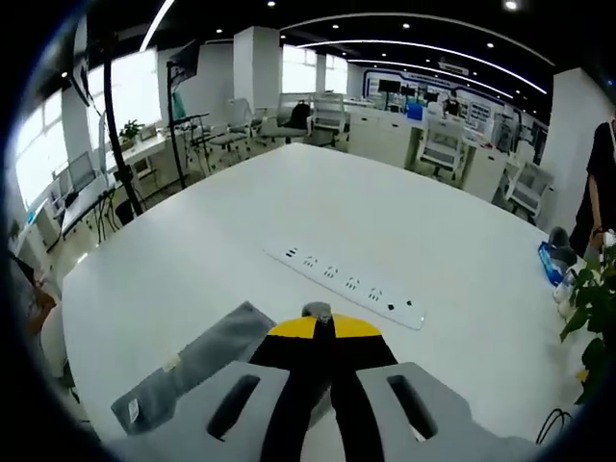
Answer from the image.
**Question:** Need depth of point (280, 112) from the camera. Give it in centimetres.
**Answer:** 249.8

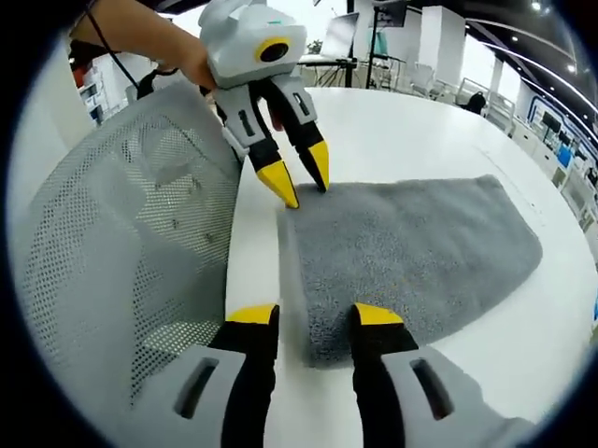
**Question:** Need depth of point (465, 278) from the camera. Give it in centimetres.
**Answer:** 13.2

